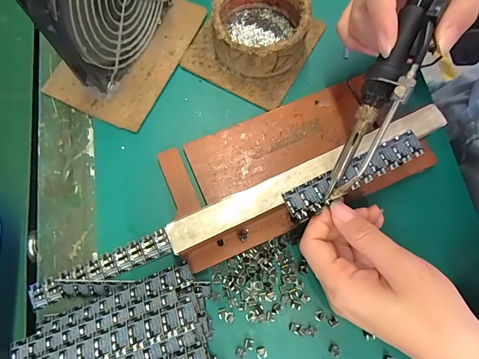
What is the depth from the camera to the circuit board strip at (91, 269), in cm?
24.6
